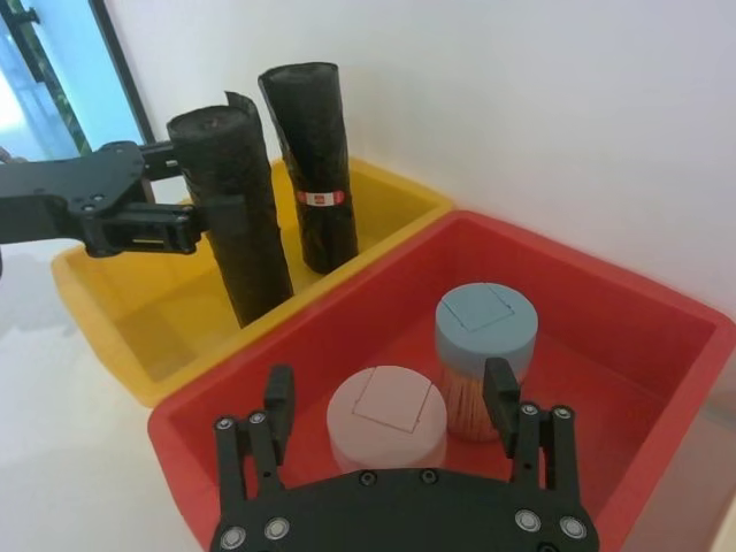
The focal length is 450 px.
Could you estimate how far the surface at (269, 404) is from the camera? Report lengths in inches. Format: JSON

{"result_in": 6.1}

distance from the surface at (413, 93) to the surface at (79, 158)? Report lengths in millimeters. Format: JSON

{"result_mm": 210}

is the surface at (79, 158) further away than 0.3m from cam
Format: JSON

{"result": false}

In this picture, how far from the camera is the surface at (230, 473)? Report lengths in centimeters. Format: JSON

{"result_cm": 12.8}

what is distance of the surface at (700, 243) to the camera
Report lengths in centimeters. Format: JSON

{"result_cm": 22.7}

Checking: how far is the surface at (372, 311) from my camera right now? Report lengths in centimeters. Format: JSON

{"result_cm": 28.3}

